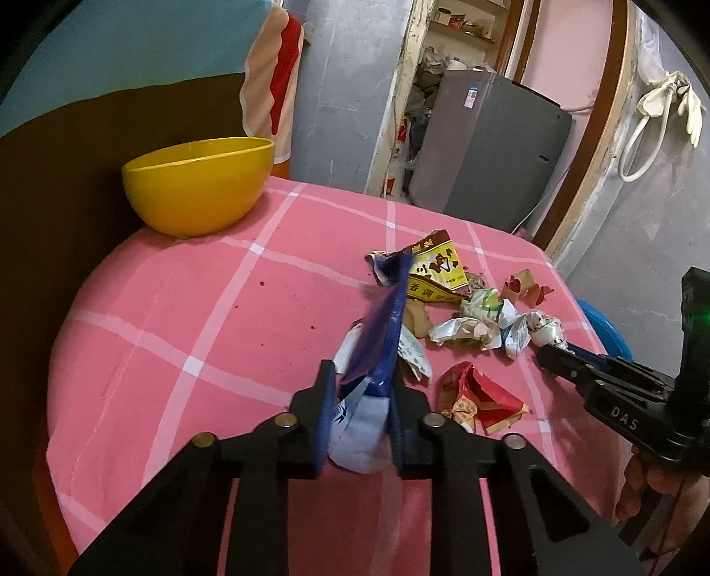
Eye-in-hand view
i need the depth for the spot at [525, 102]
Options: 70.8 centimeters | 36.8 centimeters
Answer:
70.8 centimeters
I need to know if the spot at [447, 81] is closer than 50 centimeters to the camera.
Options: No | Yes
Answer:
No
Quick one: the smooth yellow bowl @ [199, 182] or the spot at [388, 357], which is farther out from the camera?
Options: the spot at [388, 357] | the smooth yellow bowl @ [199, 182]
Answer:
the smooth yellow bowl @ [199, 182]
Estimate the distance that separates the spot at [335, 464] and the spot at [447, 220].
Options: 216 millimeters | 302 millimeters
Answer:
302 millimeters
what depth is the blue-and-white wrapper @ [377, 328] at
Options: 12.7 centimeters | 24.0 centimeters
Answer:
12.7 centimeters
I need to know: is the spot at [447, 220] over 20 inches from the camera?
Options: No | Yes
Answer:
No
